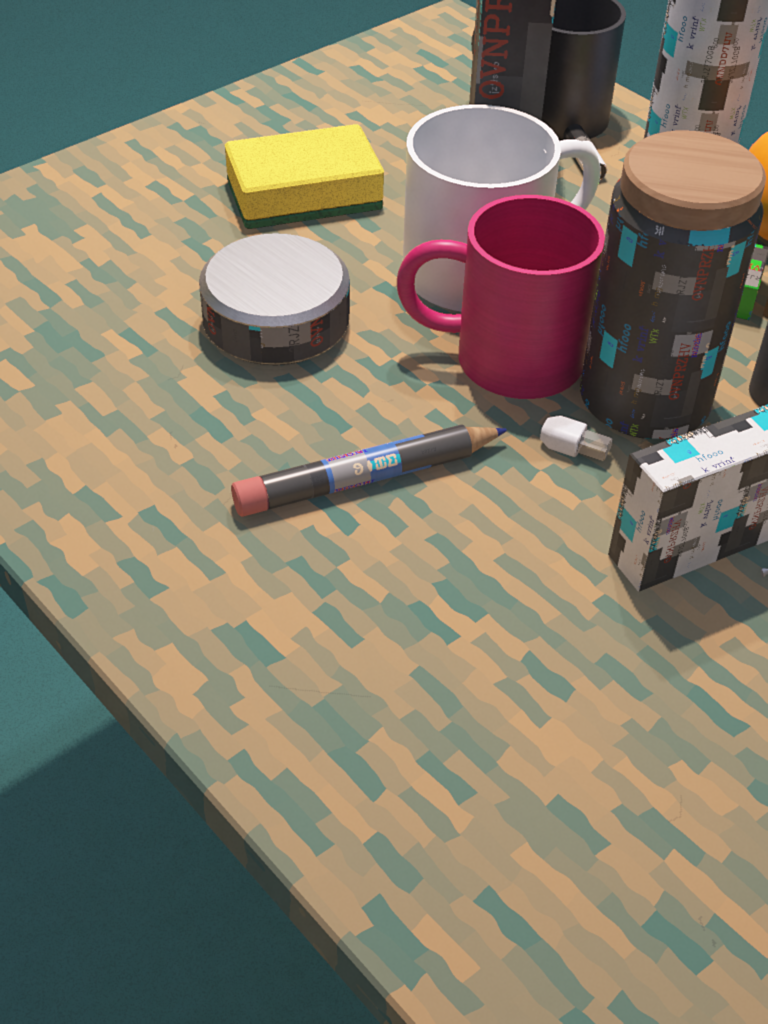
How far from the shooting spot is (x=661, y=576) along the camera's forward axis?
641mm

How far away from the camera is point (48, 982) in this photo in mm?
1147

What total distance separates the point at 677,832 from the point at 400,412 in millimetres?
279

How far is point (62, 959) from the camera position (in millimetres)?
1161

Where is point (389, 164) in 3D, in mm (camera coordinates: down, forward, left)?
(-233, 897, -4)

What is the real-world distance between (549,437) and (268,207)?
256 mm

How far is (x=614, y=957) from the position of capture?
515 millimetres

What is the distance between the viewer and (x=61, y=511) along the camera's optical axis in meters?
0.67

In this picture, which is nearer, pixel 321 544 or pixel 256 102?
pixel 321 544

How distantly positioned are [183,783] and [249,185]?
401 millimetres

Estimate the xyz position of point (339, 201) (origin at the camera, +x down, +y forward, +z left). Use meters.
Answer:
(-0.196, 0.846, 0.028)

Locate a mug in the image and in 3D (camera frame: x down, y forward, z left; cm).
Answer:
[514, 306], at (-10.7, 69.3, -6.8)

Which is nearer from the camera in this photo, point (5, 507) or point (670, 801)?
point (670, 801)

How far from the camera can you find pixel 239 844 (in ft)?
1.83

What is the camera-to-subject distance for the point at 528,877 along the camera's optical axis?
0.54 meters

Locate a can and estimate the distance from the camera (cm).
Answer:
(275, 299), 73.7 cm

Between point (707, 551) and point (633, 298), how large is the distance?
12.8 centimetres

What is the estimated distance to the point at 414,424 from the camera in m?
0.72
